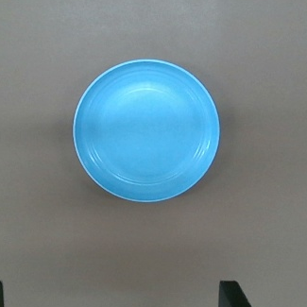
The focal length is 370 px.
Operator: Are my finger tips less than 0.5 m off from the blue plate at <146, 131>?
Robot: Yes.
